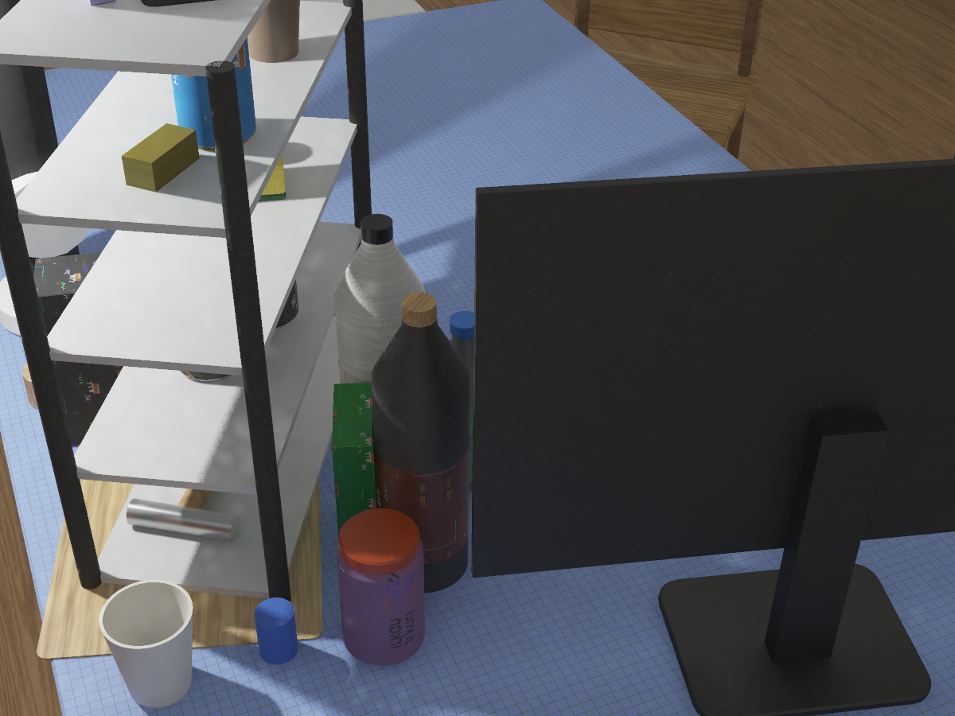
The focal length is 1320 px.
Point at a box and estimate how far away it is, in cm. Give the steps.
Location: (353, 450)
Endpoints: (332, 462), (374, 460)
Apparent size = sqrt((374 - 332)^2 + (462 - 460)^2) = 42 px
Actual size ≈ 3.8 cm
Depth = focal length * actual size / apparent size = 1320 * 3.8 / 42 = 119.4 cm
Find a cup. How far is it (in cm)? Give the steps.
Location: (148, 624)
Endpoints: (145, 581), (145, 706)
Apparent size = 706 - 581 = 125 px
Actual size ≈ 10.9 cm
Depth = focal length * actual size / apparent size = 1320 * 10.9 / 125 = 115.1 cm
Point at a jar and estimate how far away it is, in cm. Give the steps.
Location: (381, 586)
Endpoints: (379, 508), (382, 664)
Apparent size = sqrt((382 - 379)^2 + (664 - 508)^2) = 156 px
Actual size ≈ 14.4 cm
Depth = focal length * actual size / apparent size = 1320 * 14.4 / 156 = 121.8 cm
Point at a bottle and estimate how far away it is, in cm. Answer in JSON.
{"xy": [424, 437], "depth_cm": 115.9}
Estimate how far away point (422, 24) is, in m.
2.397
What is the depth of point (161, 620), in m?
1.181
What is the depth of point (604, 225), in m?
0.922
